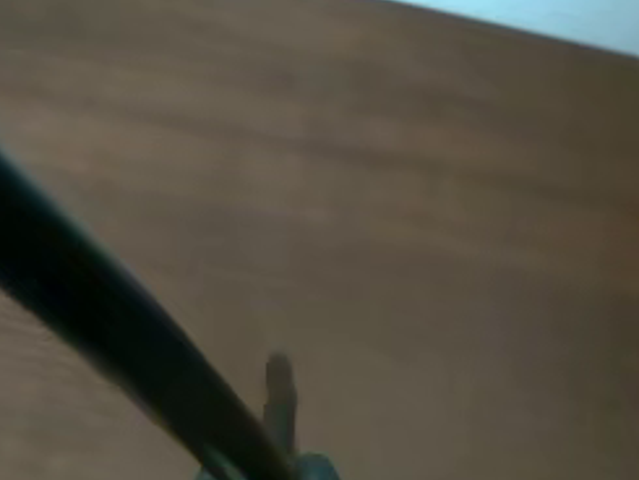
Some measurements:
Question: how far is the surface at <452, 238> from the surface at <528, 118> in real life
A rough figure will do. Answer in a sentence.
Answer: It's about 9 cm.

Question: Report the depth value at the surface at <541, 296>. A rough figure will do. Tell me briefly.
Answer: Maybe 43 cm.

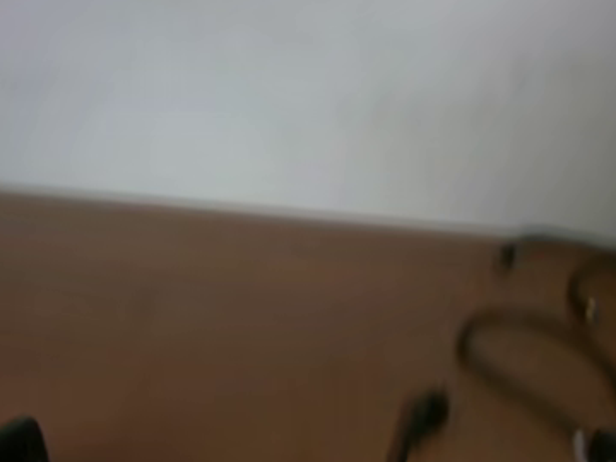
Question: how far is the surface at <245, 423> from the surface at <168, 396> in real life
A rough figure will do. Answer in a sentence.
Answer: It's about 6 cm.

Question: Report the depth value at the surface at <245, 423>. A rough figure will do. Tell me briefly.
Answer: Maybe 35 cm.

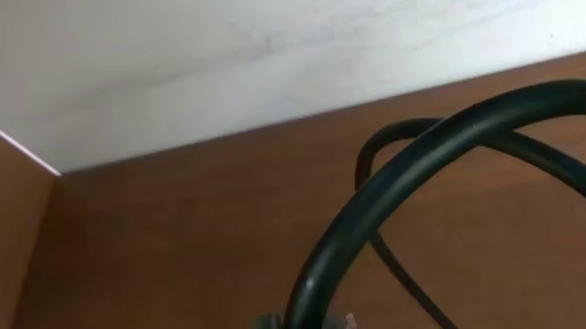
Question: how far is the surface at <56, 302> from the surface at <400, 6> in real life
A rough figure will do. Answer in a sentence.
Answer: It's about 56 cm.

Question: Report the depth value at the surface at <538, 303>. A rough figure will do. Tell me briefly.
Answer: Maybe 51 cm.

